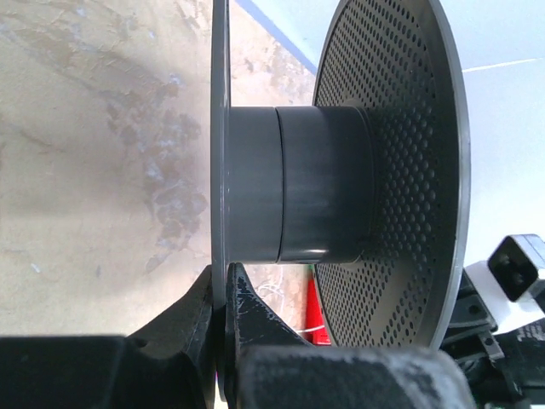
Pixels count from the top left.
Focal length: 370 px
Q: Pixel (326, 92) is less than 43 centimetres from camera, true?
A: yes
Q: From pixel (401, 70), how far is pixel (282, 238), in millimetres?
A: about 71 millimetres
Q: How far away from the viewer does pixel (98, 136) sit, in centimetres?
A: about 29.4 centimetres
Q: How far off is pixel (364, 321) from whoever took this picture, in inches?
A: about 5.8 inches
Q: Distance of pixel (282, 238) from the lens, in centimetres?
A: about 14.0 centimetres
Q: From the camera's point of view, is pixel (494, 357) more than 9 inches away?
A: yes
